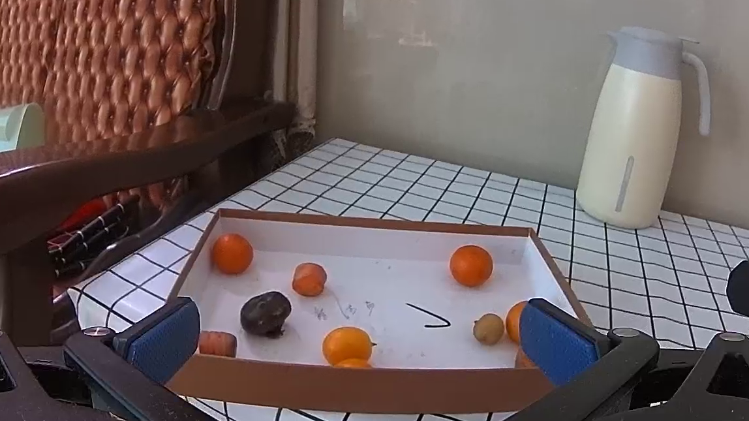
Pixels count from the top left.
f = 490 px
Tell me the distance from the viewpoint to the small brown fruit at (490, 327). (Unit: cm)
38.0
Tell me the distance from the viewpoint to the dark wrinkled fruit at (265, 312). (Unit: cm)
36.7
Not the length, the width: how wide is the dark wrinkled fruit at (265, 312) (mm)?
40
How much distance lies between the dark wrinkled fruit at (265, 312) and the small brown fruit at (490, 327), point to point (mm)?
182
